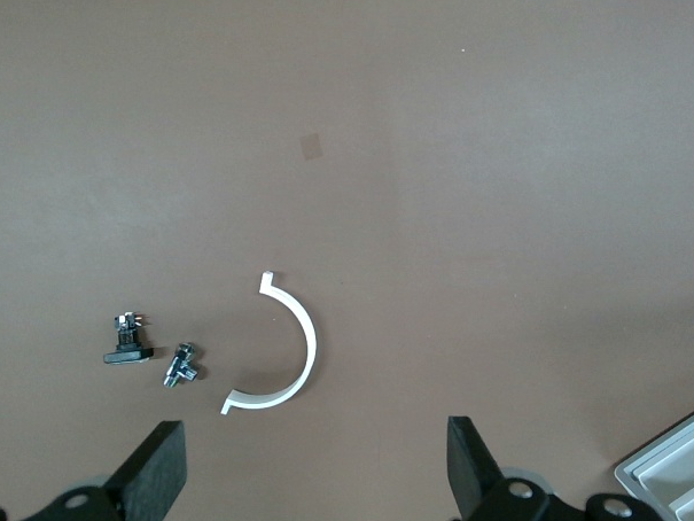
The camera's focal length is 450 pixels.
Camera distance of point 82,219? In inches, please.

22.8

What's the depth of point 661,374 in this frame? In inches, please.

21.6

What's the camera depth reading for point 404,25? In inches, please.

20.8

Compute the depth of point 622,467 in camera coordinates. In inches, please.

21.9

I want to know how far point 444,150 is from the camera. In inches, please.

21.2

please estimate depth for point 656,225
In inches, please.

20.9

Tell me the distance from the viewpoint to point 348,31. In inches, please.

21.0

